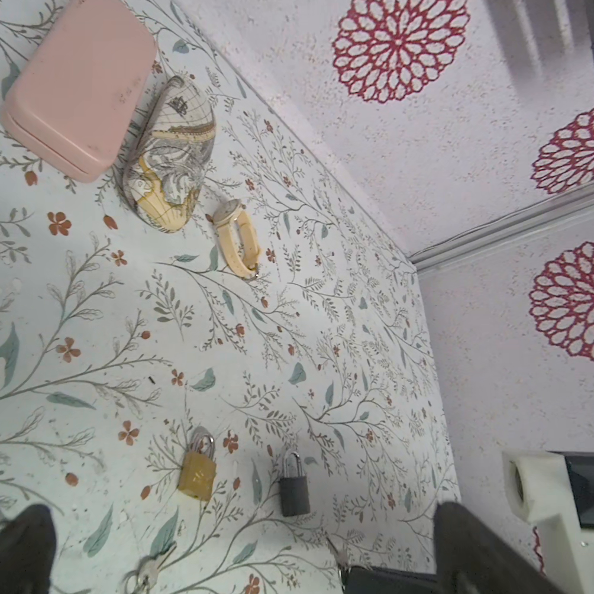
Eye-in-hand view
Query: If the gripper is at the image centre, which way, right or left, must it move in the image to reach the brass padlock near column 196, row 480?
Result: left
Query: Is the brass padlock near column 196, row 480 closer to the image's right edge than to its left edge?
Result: no
